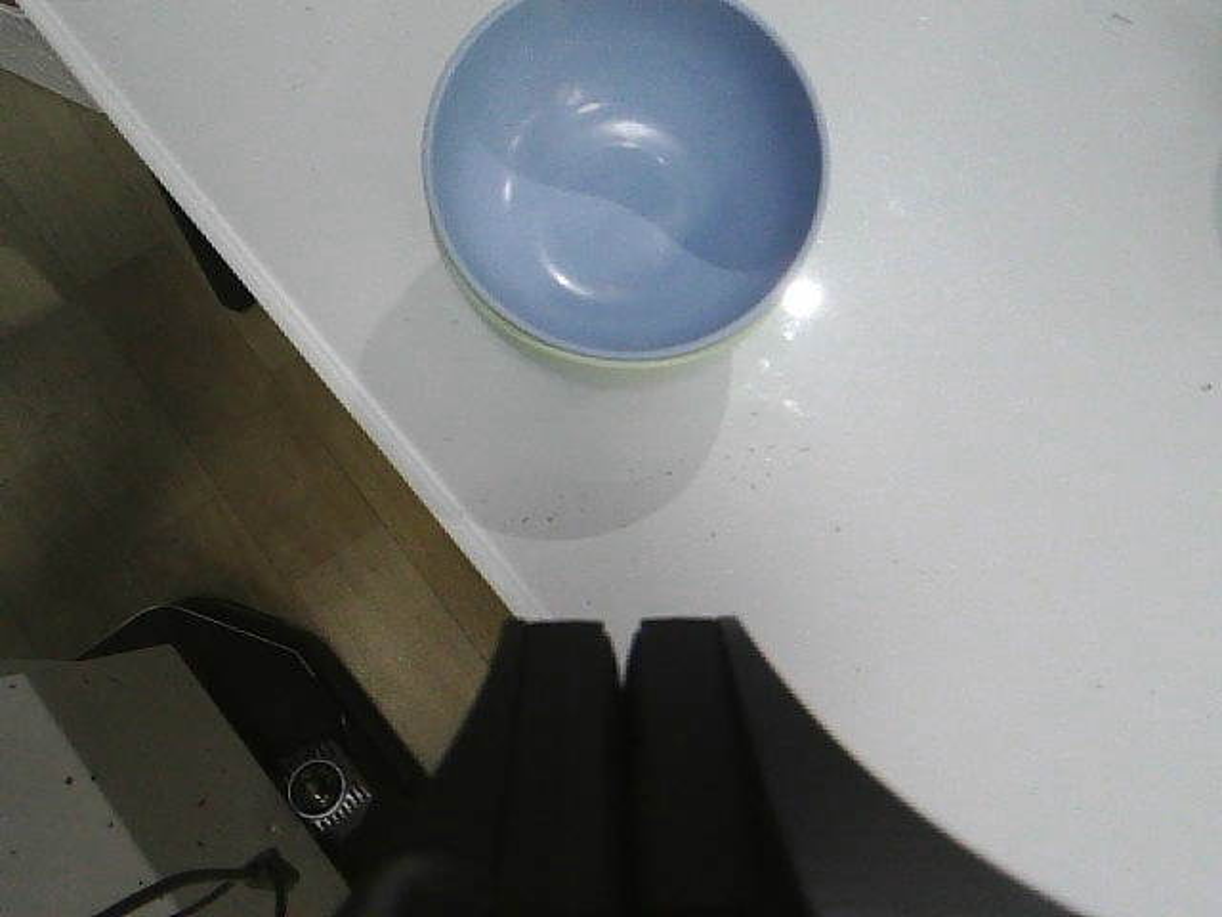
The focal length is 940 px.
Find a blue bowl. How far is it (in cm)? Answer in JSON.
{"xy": [627, 172], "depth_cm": 36.6}
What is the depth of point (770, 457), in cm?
35.9
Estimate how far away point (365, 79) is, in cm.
40.7
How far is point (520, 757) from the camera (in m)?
0.09
